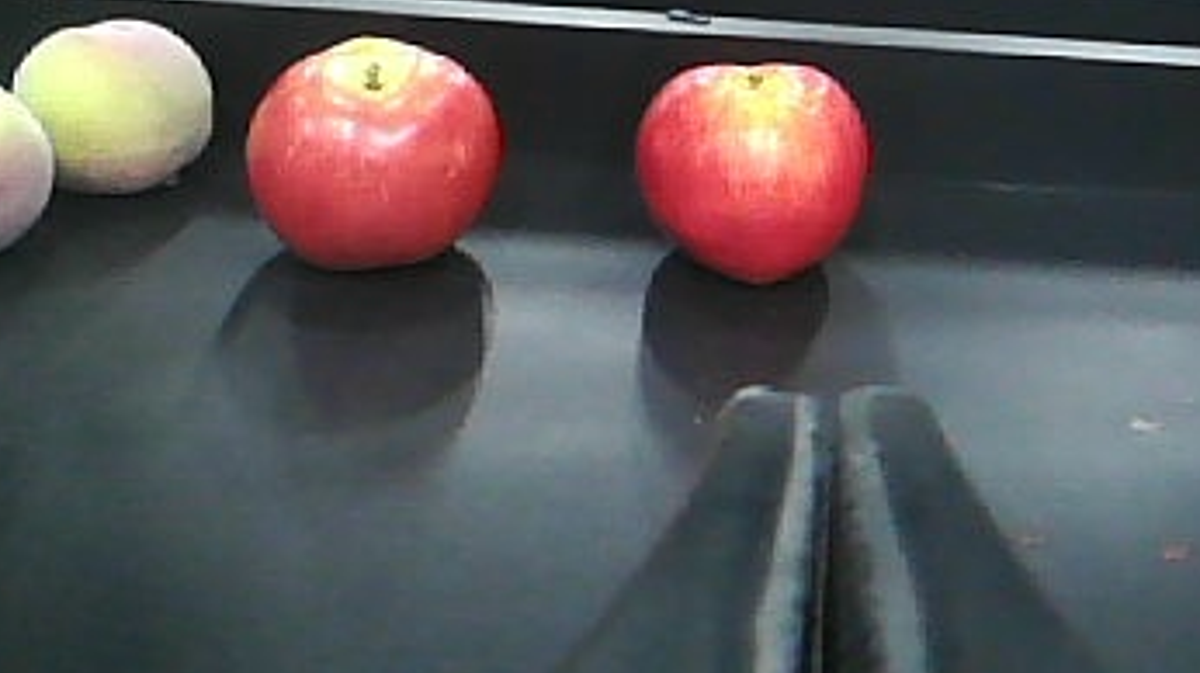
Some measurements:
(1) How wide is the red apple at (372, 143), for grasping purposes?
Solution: approximately 3.9 in
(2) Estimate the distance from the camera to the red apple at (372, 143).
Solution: approximately 26.7 in
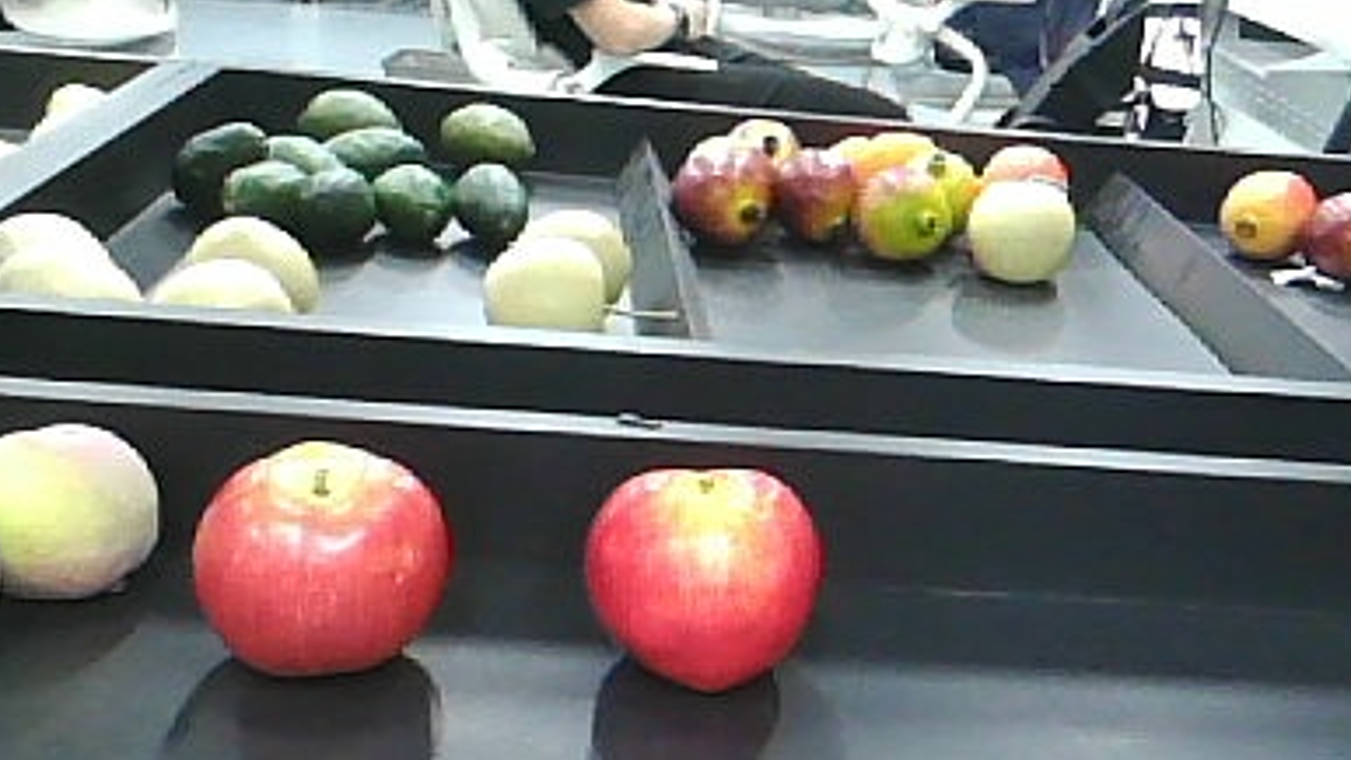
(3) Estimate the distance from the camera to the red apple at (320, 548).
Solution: approximately 26.7 in
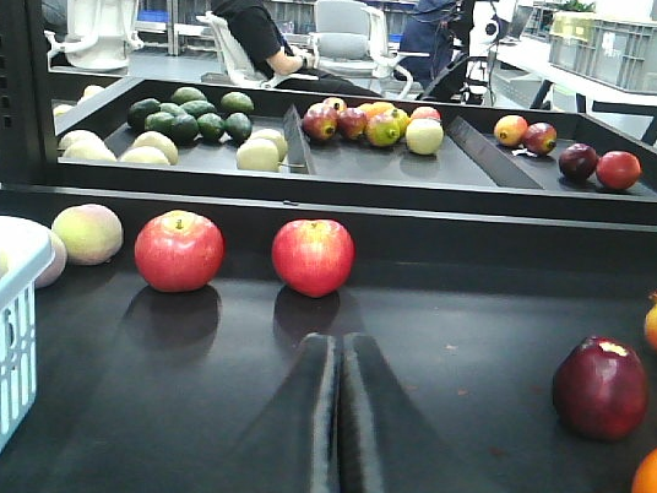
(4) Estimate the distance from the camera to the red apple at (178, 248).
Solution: approximately 26.7 in
